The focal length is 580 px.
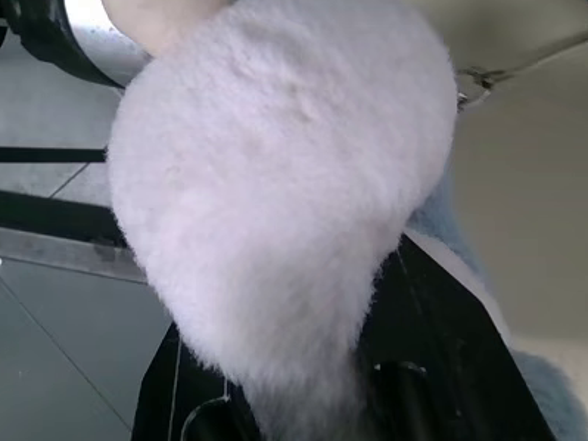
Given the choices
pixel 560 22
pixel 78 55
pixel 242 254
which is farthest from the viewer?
pixel 78 55

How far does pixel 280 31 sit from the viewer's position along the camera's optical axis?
0.214 ft

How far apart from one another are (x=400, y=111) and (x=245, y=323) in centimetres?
3.0

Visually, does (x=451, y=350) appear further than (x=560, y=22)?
No

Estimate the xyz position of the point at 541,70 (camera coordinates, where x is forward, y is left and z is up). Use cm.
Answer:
(15.2, -6.3, 3.8)

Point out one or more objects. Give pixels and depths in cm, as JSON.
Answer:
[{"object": "plush toy", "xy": [276, 223], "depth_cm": 6.1}]

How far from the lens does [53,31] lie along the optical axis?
263mm

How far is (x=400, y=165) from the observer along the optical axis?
66mm

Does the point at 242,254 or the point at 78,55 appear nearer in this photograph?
the point at 242,254

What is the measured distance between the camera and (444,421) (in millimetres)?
61

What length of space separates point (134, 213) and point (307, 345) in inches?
0.95

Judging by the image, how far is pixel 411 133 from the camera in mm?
68

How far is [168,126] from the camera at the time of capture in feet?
0.210

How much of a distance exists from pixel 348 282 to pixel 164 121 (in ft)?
0.089

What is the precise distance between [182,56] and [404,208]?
31 millimetres

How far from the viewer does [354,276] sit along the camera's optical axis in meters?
0.065

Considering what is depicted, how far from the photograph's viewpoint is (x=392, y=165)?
0.066 metres

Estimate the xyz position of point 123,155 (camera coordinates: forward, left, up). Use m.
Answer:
(0.067, 0.020, 0.008)
